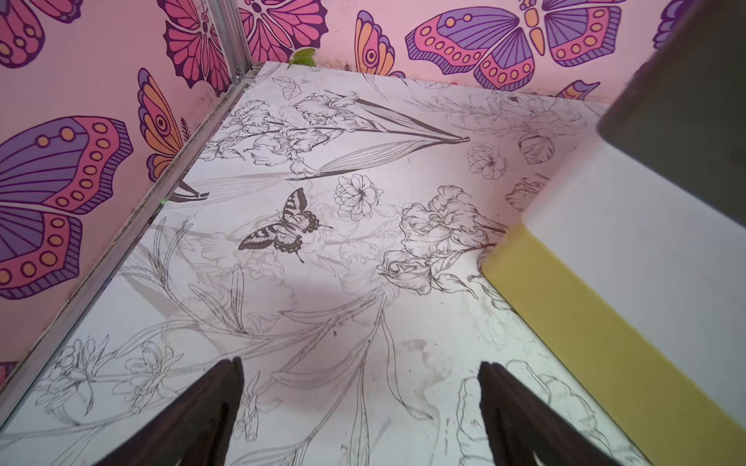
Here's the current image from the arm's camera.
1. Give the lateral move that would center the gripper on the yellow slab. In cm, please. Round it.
19 cm right
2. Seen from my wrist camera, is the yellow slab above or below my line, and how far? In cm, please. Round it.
9 cm down
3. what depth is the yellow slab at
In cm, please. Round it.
16 cm
